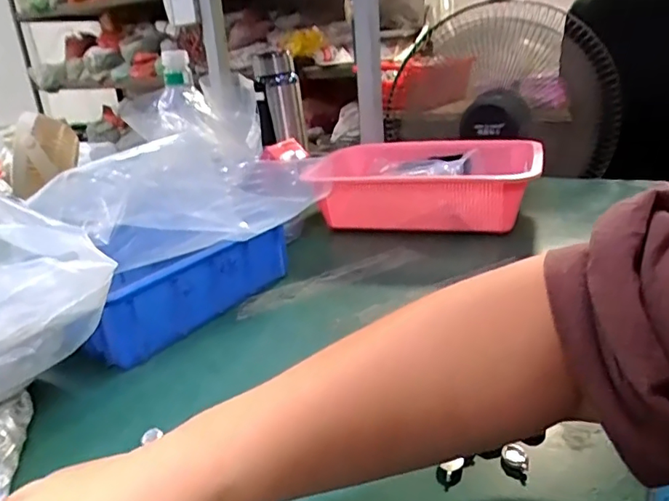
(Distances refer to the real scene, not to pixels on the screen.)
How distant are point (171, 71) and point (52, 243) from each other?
533 millimetres

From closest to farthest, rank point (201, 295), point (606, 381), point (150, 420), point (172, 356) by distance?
point (606, 381) → point (150, 420) → point (172, 356) → point (201, 295)

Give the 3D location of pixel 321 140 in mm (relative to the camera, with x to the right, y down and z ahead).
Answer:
(-52, -429, 2106)

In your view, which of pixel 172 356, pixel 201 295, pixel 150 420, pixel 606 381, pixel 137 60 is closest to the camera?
pixel 606 381

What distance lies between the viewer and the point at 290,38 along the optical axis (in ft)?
5.653

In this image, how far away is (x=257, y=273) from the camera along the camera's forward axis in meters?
0.571

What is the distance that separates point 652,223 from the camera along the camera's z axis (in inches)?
9.56

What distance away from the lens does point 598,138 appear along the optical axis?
1.004 metres

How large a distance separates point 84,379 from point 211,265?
146mm

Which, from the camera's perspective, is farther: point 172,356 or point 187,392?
point 172,356

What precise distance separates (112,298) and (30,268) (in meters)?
0.117

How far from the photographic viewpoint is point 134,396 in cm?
41.1

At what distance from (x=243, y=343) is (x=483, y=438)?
253mm

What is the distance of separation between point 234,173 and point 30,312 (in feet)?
1.240

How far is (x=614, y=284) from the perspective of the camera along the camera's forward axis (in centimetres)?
23.5

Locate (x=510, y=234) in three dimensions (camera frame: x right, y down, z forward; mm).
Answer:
(216, -19, 665)

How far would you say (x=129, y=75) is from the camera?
243.6 centimetres

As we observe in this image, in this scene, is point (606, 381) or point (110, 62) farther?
point (110, 62)

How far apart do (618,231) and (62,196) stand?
0.615m

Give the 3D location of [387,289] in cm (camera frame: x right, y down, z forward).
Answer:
(5.4, 4.0, 55.2)

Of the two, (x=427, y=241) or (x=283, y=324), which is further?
(x=427, y=241)

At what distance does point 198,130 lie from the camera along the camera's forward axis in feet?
2.328

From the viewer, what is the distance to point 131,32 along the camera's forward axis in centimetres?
234.8
